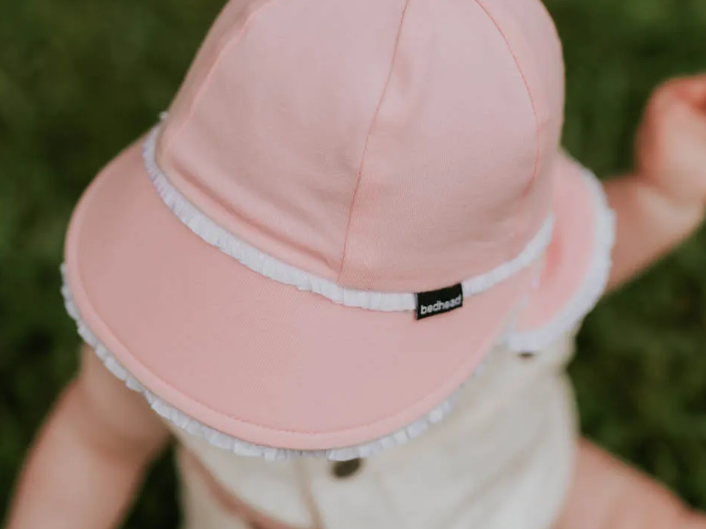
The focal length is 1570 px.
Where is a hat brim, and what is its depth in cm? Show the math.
Pixel: (282, 329)
Edges: (73, 304), (562, 304)
Size in pixels = 562 - 73 = 489 px
True size ~ 19.0 cm
Distance from the camera = focal length * true size / size in pixels = 1570 * 19.0 / 489 = 61.0 cm
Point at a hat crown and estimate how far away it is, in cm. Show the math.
Pixel: (374, 109)
Edges: (160, 135), (562, 89)
Size in pixels = sqrt((562 - 160)**2 + (135 - 89)**2) = 405 px
True size ~ 15.2 cm
Distance from the camera = focal length * true size / size in pixels = 1570 * 15.2 / 405 = 58.9 cm
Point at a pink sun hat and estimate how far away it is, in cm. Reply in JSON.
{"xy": [342, 201], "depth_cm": 58.5}
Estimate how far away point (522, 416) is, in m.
0.748
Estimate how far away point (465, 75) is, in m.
0.583
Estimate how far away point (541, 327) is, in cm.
66.2
